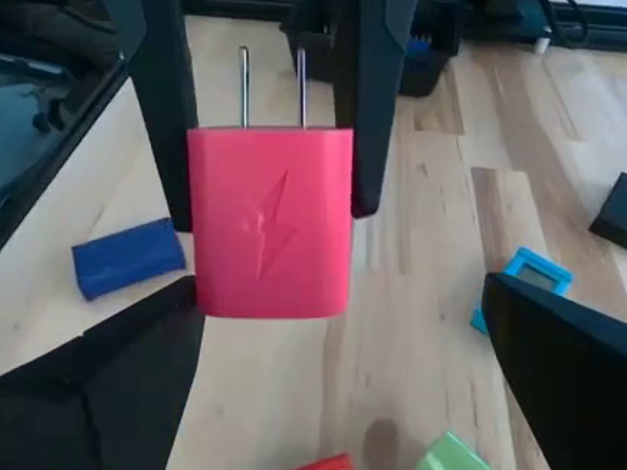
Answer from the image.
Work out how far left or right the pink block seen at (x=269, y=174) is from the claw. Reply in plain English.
For the fingers to line up with the pink block seen at (x=269, y=174), the hand should shift 0.018 meters left.
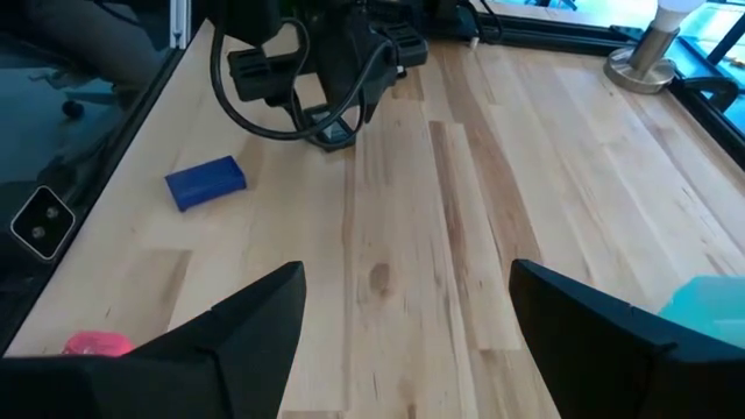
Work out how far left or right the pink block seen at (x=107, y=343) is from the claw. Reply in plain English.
For the fingers to line up with the pink block seen at (x=107, y=343), the hand should shift 0.172 meters left.
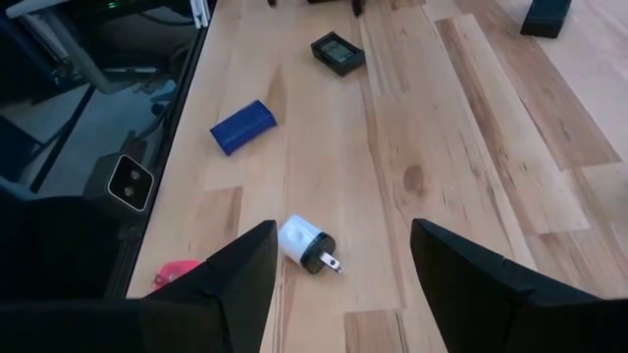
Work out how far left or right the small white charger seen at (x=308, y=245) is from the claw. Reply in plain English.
For the fingers to line up with the small white charger seen at (x=308, y=245), the hand should shift 0.019 meters left.
